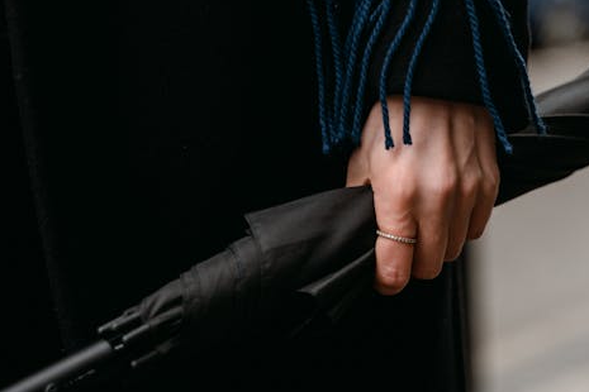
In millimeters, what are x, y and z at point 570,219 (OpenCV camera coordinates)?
(1339, 114, 6560)

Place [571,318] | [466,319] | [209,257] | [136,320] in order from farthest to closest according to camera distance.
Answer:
[571,318] > [466,319] > [209,257] > [136,320]

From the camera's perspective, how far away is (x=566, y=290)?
5389mm

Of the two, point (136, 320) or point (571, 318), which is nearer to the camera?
point (136, 320)

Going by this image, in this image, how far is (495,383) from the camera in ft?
13.2

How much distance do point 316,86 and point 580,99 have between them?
10.1 inches

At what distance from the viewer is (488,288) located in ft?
17.6

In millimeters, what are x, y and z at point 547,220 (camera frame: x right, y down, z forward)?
(1219, 119, 6513)

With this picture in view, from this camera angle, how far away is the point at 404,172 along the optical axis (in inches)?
45.8

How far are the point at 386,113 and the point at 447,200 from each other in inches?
3.6

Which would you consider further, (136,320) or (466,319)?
(466,319)

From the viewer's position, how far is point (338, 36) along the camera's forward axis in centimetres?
126

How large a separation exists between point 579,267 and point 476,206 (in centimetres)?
467

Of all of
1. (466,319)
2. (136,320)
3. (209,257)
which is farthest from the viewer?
(466,319)

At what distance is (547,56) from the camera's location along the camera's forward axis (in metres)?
13.7

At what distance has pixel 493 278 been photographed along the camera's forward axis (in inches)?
219

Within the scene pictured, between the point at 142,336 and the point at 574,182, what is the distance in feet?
21.0

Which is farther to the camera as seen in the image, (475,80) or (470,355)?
(470,355)

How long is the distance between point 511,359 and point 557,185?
270cm

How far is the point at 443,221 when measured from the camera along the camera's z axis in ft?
3.87

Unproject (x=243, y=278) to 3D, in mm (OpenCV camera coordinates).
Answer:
(-41, 67, 1101)

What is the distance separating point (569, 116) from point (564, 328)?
367 cm

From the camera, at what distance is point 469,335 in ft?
9.49
